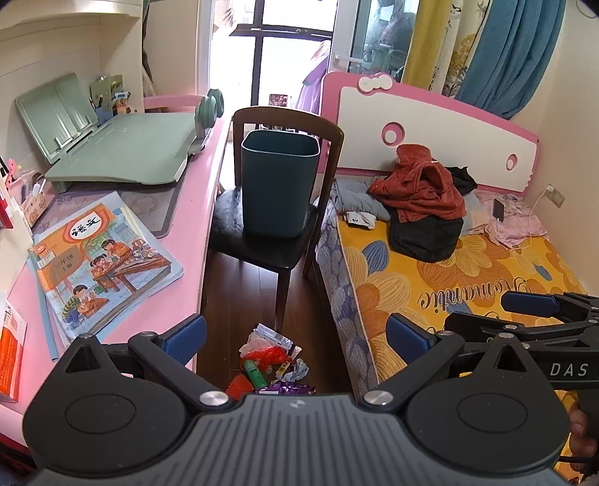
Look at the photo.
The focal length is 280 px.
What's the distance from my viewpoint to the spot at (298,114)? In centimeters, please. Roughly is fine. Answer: approximately 90 centimeters
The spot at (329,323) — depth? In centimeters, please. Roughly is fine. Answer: approximately 124 centimeters
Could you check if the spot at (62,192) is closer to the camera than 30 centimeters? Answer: no
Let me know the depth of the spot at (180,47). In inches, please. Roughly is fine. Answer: approximately 30 inches
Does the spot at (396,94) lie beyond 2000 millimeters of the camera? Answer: no
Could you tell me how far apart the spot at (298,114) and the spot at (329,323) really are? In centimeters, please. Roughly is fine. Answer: approximately 89 centimeters
